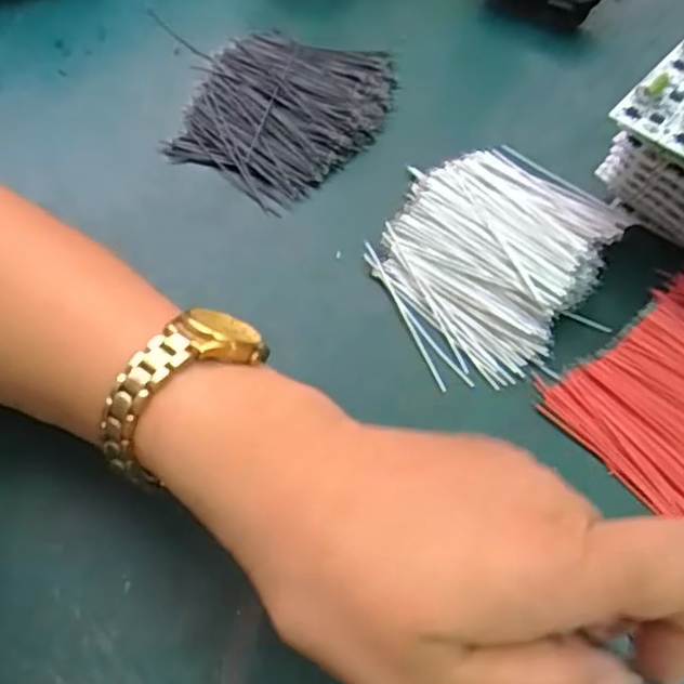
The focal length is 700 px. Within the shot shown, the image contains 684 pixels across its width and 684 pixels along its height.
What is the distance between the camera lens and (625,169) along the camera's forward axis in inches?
12.23

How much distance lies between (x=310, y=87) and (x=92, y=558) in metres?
0.25

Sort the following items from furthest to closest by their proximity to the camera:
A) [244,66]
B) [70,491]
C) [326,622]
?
[244,66] > [70,491] > [326,622]

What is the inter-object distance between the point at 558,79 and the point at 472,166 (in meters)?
0.10

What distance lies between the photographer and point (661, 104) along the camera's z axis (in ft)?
0.90

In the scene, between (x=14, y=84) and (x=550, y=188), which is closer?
(x=550, y=188)

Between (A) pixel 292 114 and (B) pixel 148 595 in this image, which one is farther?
(A) pixel 292 114

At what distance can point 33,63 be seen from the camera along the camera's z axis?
0.41 m

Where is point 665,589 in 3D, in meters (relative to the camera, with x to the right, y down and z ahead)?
(0.074, 0.057, 0.160)

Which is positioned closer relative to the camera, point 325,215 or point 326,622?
point 326,622

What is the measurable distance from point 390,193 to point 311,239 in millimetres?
47

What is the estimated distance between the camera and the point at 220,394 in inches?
8.00

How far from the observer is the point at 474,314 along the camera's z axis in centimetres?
31.2

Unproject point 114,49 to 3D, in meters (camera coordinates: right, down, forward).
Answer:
(-0.137, -0.175, 0.419)

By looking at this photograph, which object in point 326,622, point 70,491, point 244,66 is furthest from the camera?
point 244,66

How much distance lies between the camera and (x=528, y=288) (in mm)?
300

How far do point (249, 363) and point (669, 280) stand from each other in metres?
0.21

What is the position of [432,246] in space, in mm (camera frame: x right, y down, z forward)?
(41, -44, 319)

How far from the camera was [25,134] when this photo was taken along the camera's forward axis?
0.39m

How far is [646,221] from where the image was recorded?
33.0 centimetres

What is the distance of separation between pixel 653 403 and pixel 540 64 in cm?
22.6

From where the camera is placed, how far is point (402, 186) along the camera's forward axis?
1.156ft

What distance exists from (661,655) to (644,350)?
13.8 centimetres
